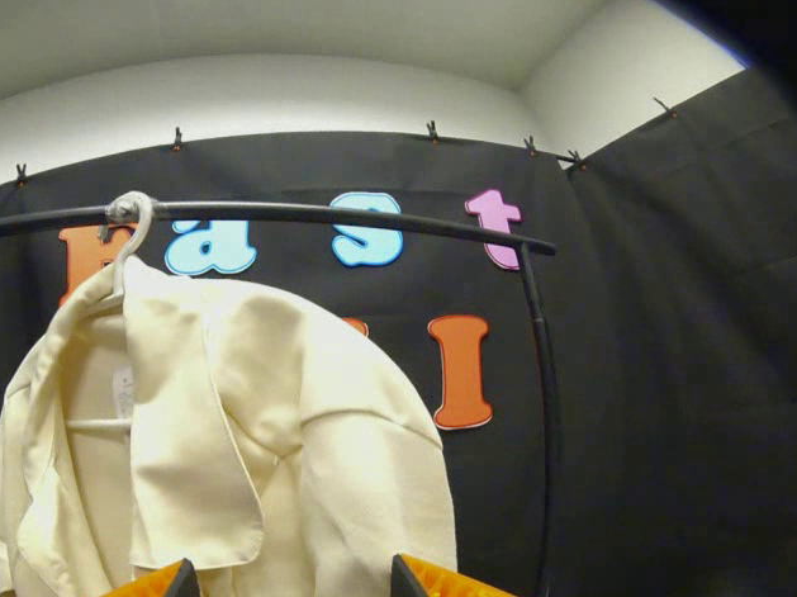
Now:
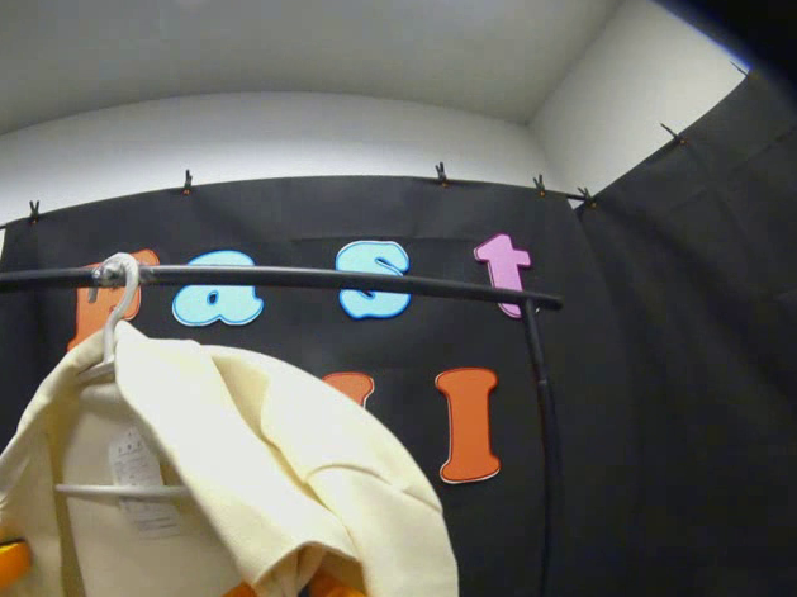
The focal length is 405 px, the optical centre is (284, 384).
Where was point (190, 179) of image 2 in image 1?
[181, 136]
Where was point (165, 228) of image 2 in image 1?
[155, 184]
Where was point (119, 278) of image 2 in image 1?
[132, 214]
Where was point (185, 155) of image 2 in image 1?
[175, 115]
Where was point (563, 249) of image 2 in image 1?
[553, 206]
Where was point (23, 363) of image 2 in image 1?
[14, 324]
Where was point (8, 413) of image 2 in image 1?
[0, 375]
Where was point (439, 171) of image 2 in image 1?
[430, 129]
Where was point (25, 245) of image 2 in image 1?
[12, 207]
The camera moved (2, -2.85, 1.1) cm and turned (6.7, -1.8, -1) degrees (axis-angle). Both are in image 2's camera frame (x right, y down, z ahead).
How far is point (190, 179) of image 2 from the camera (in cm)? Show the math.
Same point in image 1: (181, 136)
Lens distortion: too large to triangulate
Depth ≈ 121.9 cm
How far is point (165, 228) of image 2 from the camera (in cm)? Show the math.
Same point in image 1: (155, 184)
Lens distortion: too large to triangulate
Depth ≈ 114.0 cm
